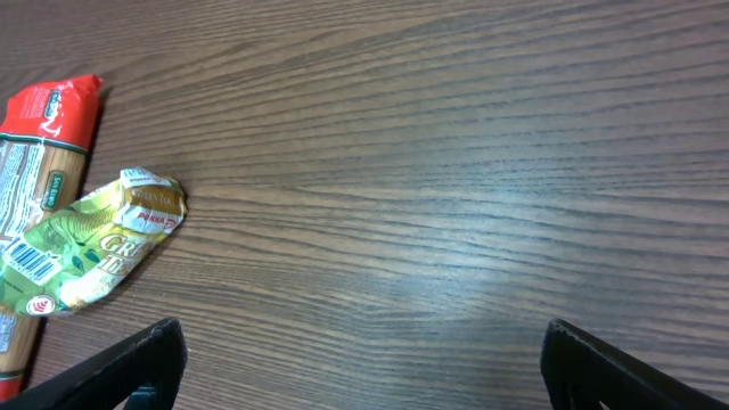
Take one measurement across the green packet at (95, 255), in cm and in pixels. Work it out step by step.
Actual size ≈ 6.3 cm
Edges: (65, 208), (115, 284)
Size in the image = √((115 − 65)² + (284 − 208)²) = 91 px
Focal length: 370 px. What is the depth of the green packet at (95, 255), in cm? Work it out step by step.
Distance = focal length × actual size / size in the image = 370 × 6.3 / 91 = 25.6 cm
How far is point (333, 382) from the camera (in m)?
0.222
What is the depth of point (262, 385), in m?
0.234
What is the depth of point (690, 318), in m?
0.177
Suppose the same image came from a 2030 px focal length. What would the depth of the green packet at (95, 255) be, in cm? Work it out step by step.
Distance = focal length × actual size / size in the image = 2030 × 6.3 / 91 = 140.5 cm
